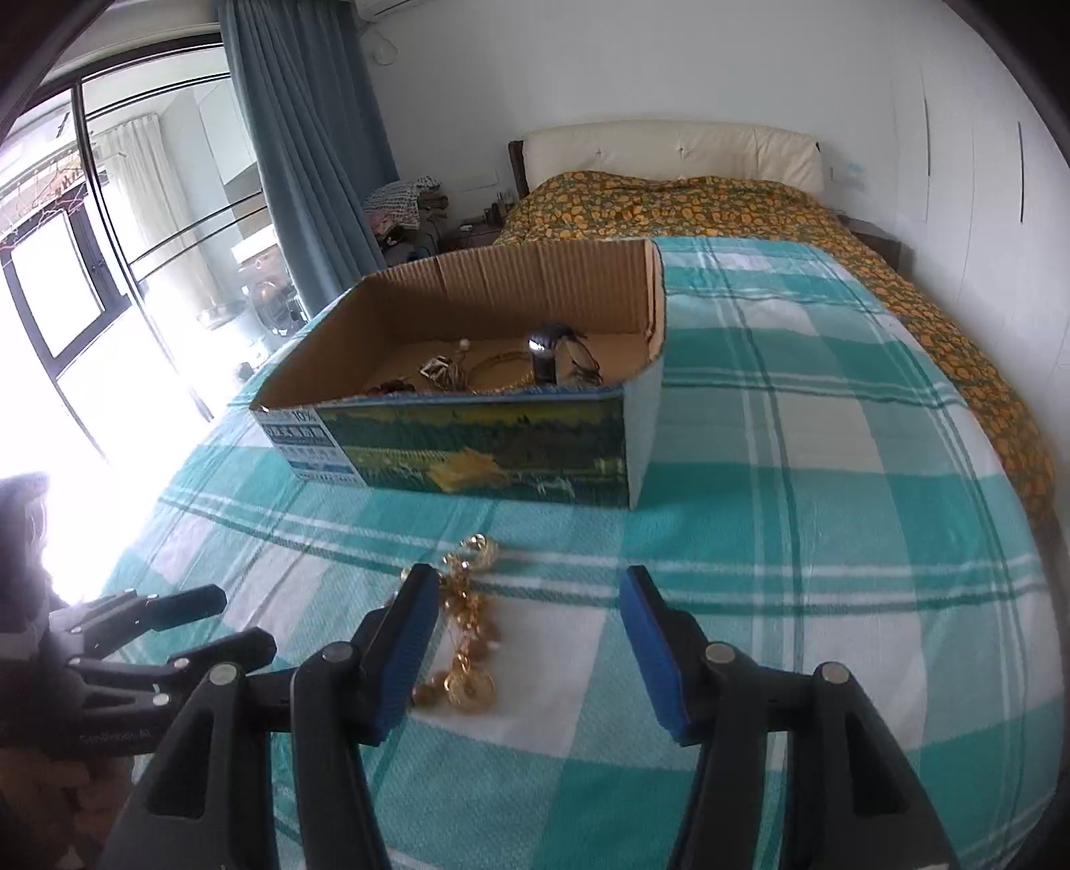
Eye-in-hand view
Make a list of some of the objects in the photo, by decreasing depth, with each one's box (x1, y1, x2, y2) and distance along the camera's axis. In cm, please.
brown nightstand: [439, 224, 502, 253]; 214.2 cm
bed: [500, 120, 1055, 531]; 166.4 cm
black wristwatch: [528, 323, 601, 387]; 24.0 cm
cardboard box: [251, 240, 665, 507]; 22.0 cm

